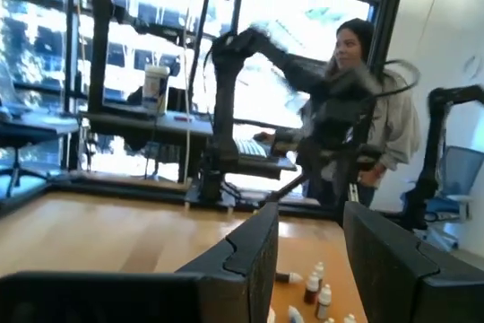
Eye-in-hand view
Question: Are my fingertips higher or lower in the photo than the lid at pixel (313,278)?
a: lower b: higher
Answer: b

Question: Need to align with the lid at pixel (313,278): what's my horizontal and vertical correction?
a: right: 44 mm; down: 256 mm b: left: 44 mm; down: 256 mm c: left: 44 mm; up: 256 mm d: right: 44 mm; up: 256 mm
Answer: a

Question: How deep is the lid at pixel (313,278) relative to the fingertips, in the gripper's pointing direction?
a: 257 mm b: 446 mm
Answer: a

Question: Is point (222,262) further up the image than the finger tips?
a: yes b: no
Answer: b

